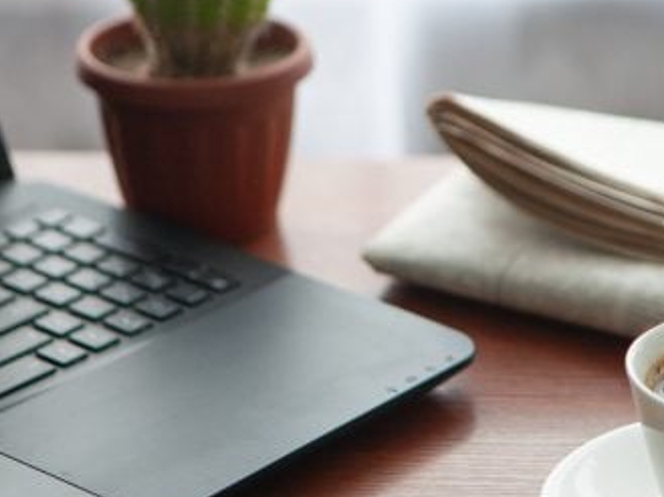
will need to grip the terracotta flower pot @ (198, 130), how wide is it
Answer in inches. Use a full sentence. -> Edge to edge, the terracotta flower pot @ (198, 130) spans 4.1 inches.
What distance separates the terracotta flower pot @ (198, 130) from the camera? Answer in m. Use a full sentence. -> In camera coordinates, the terracotta flower pot @ (198, 130) has a depth of 1.112 meters.
